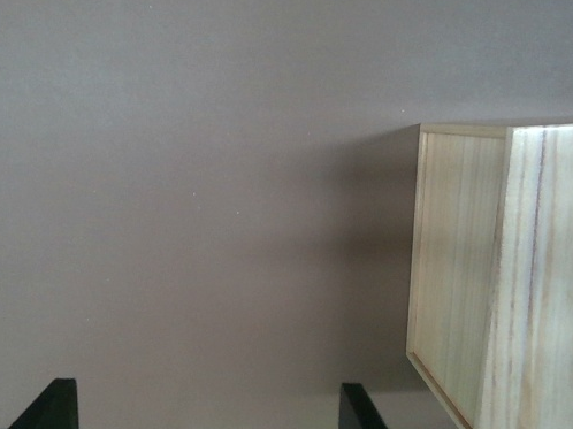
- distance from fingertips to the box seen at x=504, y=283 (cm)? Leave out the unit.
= 38
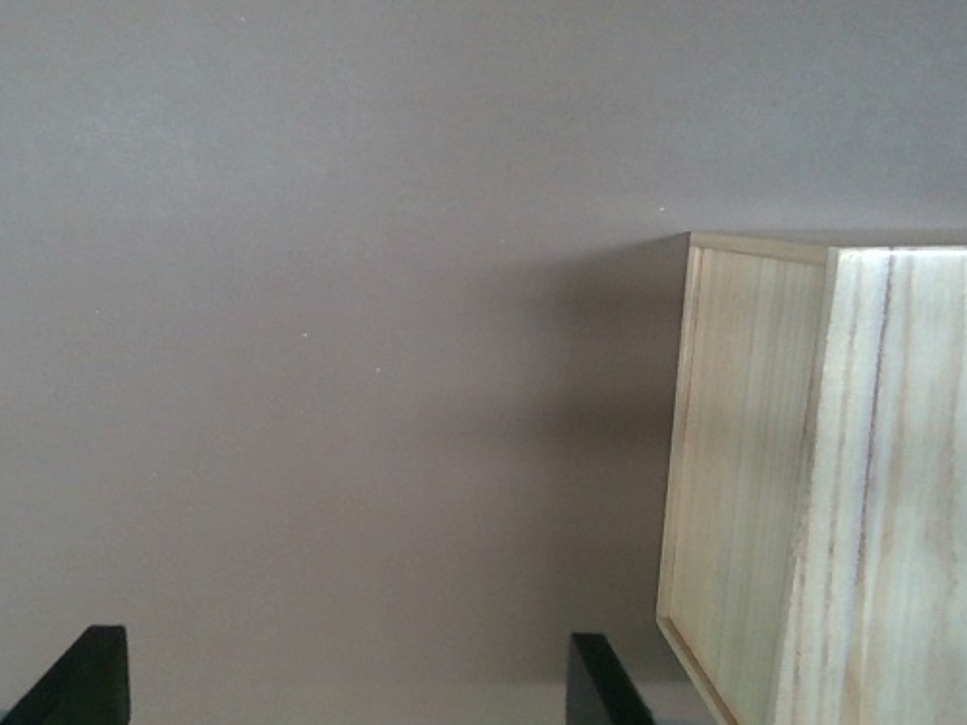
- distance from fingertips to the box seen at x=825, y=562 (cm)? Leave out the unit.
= 37
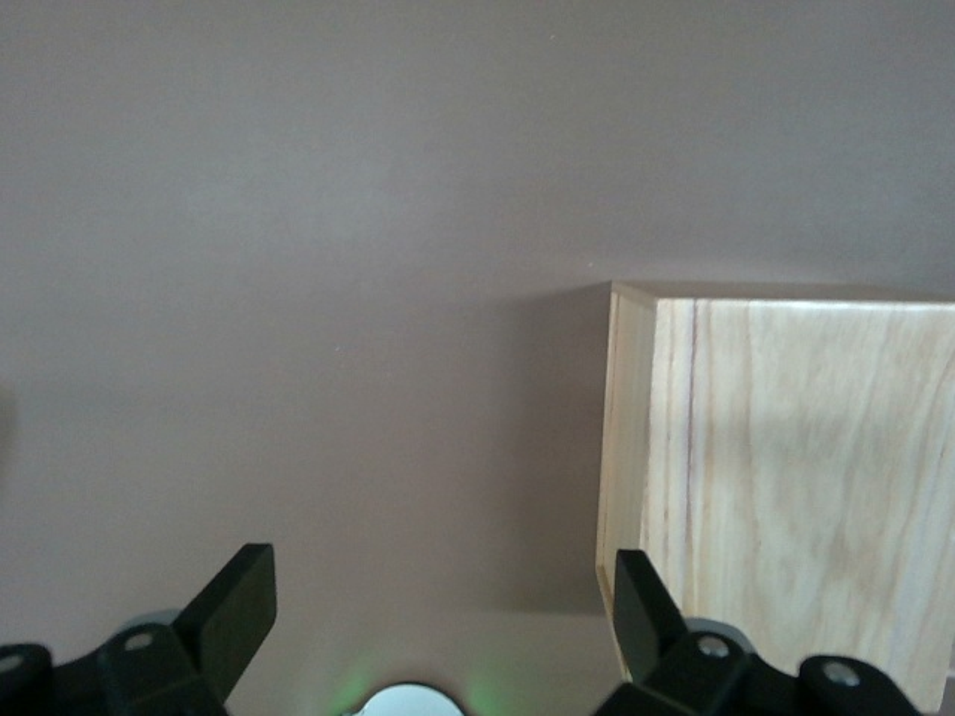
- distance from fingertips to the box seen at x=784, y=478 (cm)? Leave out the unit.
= 38
